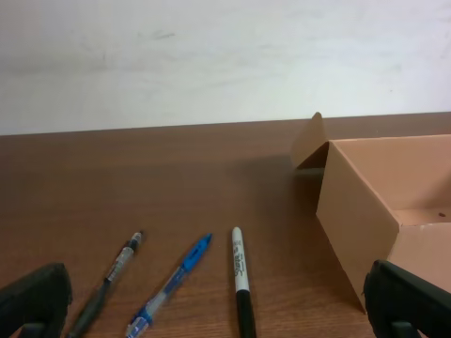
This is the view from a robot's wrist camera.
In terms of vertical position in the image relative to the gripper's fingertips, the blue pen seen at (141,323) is further down.
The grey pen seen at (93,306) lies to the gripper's left.
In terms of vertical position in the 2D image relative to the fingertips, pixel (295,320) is further down.
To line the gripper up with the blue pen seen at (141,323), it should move 6.5 centimeters left and 14.8 centimeters down.
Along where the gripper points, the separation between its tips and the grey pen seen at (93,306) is 11.2 centimeters.
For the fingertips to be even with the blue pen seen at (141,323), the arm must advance 9.5 centimeters.
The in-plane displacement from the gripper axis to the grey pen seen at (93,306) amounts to 11.1 centimeters left and 14.9 centimeters down.
